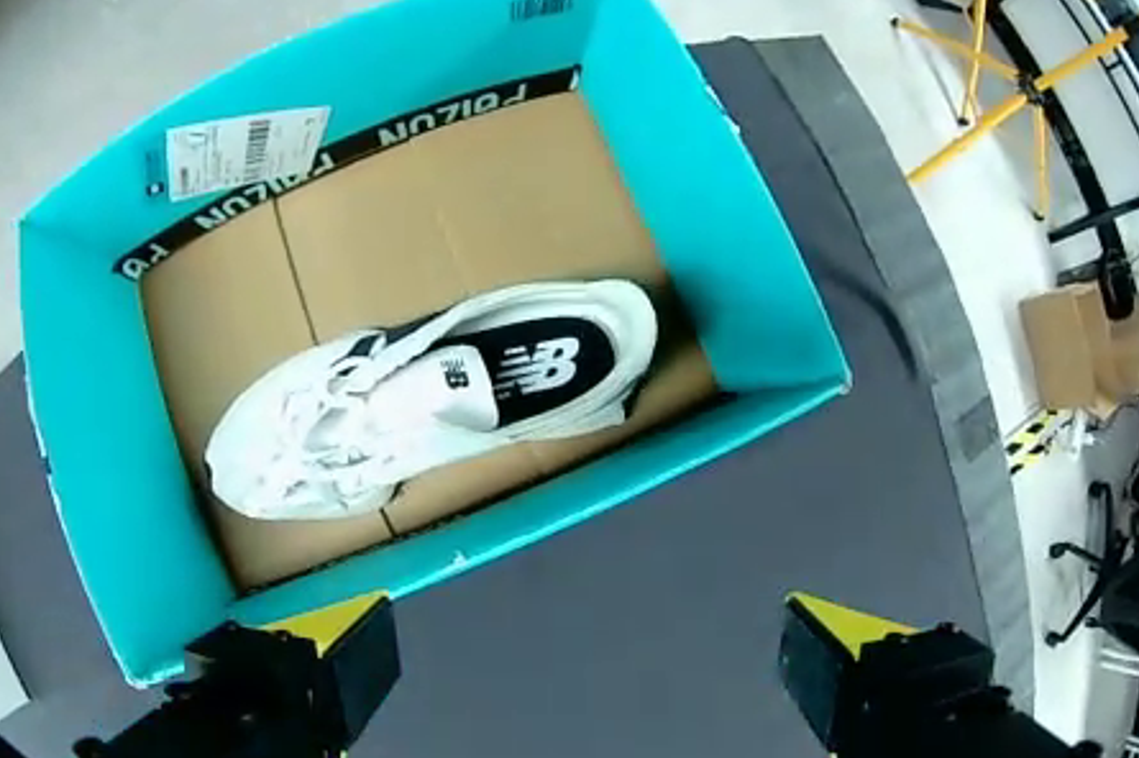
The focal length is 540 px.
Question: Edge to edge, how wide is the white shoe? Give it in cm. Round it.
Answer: 7 cm wide.

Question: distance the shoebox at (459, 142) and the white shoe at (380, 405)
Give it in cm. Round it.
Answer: That's roughly 22 cm.

